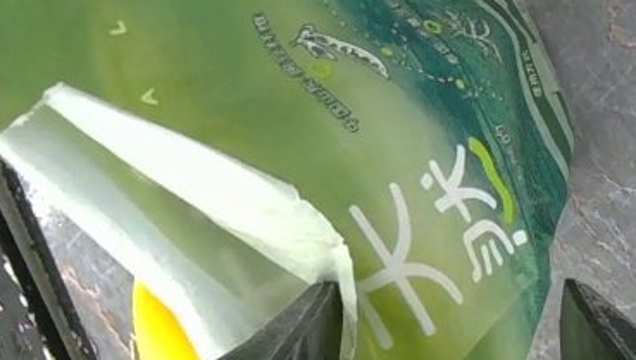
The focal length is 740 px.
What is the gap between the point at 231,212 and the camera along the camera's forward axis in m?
0.141

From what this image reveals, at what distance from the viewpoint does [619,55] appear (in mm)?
300

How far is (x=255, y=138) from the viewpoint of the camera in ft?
0.485

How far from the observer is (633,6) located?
297mm

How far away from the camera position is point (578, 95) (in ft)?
1.006

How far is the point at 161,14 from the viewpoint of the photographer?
150mm

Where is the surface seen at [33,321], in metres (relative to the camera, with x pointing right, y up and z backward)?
(-0.140, -0.072, -0.404)

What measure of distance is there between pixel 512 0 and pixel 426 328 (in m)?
0.171

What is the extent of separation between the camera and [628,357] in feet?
0.310

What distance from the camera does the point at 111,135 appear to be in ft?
0.427

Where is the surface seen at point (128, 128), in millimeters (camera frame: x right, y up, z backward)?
(-30, 8, -129)

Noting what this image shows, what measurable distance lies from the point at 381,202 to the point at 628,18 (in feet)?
0.638

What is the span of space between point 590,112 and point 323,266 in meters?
0.200

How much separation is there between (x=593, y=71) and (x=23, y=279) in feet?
0.975

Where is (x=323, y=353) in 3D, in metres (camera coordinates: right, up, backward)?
(0.001, -0.029, -0.126)

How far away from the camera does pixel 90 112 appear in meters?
0.129
